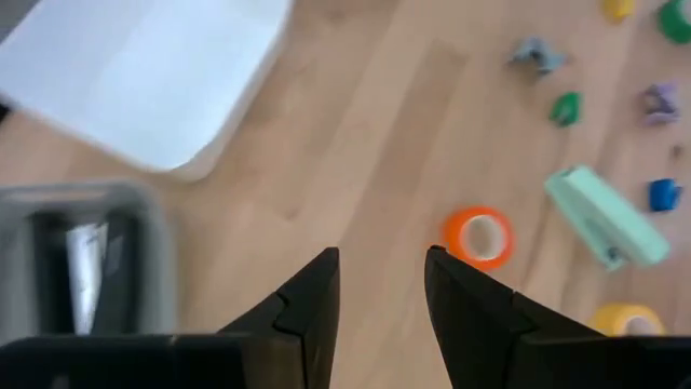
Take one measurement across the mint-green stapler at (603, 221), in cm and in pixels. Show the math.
Real span ≈ 5.7 cm
Opposite edges: (585, 240), (625, 199)
Span in pixels = sqrt((625 - 585)^2 + (240 - 199)^2) = 57 px
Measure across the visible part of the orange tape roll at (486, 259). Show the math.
Real span ≈ 6.6 cm
Opposite edges: (447, 219), (511, 251)
Span in pixels = sqrt((511 - 447)^2 + (251 - 219)^2) = 72 px
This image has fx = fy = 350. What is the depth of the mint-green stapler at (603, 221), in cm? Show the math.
Distance = focal length * real span / span in pixels = 350 * 5.7 / 57 = 35.0 cm
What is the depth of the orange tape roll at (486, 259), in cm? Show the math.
Distance = focal length * real span / span in pixels = 350 * 6.6 / 72 = 32.1 cm
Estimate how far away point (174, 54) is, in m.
0.32
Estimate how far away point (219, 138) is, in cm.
27.8
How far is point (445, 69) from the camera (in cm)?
38.0
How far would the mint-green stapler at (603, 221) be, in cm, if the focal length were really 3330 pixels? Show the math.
Distance = focal length * real span / span in pixels = 3330 * 5.7 / 57 = 333.0 cm
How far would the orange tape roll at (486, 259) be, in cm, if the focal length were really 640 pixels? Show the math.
Distance = focal length * real span / span in pixels = 640 * 6.6 / 72 = 58.7 cm
